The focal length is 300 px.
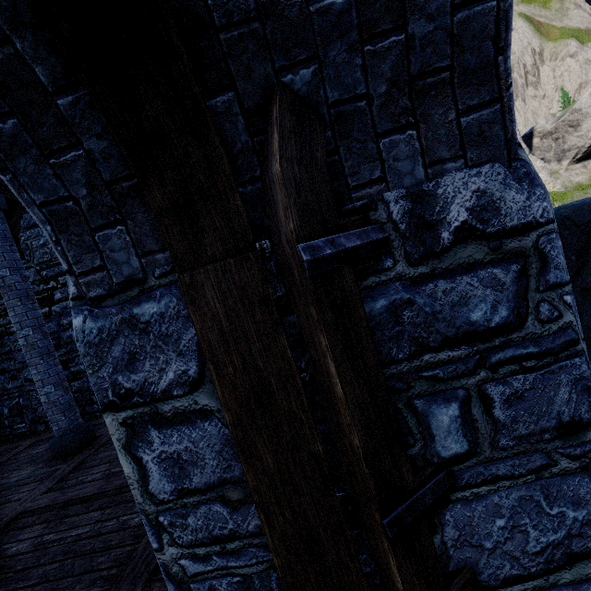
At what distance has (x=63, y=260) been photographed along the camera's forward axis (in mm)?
1422

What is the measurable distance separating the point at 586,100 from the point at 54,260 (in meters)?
48.6

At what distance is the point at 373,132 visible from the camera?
125 cm

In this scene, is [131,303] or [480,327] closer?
[480,327]

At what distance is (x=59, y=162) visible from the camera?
4.10 ft

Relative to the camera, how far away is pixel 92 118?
1.18m

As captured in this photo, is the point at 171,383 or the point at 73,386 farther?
the point at 73,386

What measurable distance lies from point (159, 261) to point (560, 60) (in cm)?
7048

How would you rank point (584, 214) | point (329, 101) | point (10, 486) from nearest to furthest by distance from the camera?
point (329, 101), point (584, 214), point (10, 486)

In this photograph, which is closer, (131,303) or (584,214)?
(131,303)

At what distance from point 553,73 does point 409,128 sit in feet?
226

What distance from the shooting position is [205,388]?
4.75 feet

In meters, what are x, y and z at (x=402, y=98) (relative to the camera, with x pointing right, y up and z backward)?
(0.44, 0.81, -1.21)

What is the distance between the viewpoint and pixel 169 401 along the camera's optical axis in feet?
4.82

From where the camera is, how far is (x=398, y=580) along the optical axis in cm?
125

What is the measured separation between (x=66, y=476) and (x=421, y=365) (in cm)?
642

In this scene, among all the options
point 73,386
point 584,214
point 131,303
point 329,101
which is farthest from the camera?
point 73,386

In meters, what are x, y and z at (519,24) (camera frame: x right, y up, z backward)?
(36.68, 44.40, -48.41)

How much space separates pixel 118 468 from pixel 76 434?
2085mm

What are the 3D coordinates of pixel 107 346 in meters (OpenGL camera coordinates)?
(-0.93, -0.25, -1.46)

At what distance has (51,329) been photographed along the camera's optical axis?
8289mm

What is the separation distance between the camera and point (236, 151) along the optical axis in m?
1.28

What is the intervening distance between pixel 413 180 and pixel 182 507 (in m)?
1.95
